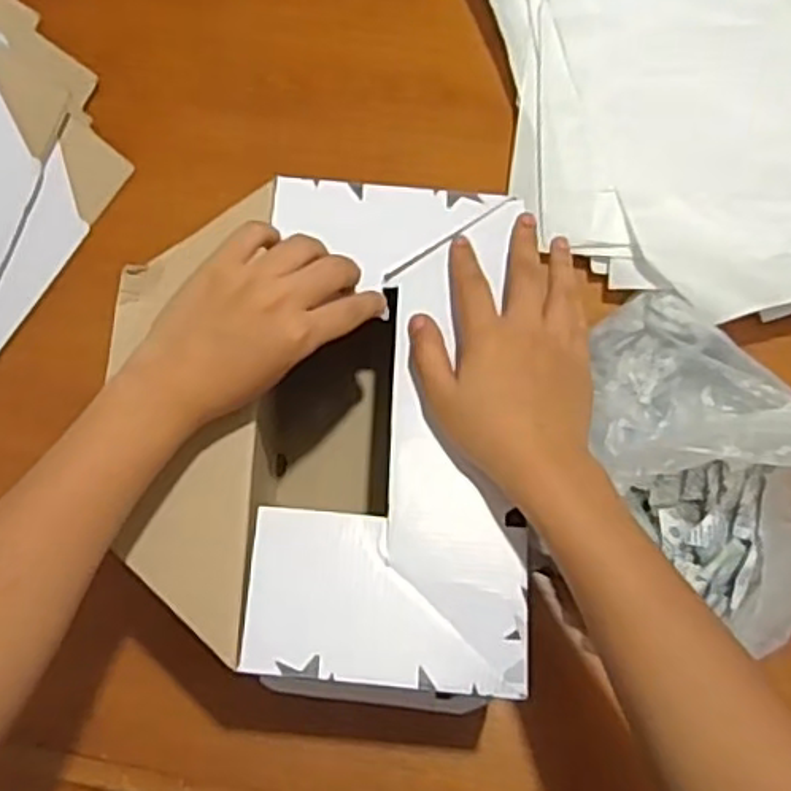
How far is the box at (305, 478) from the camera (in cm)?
53.9
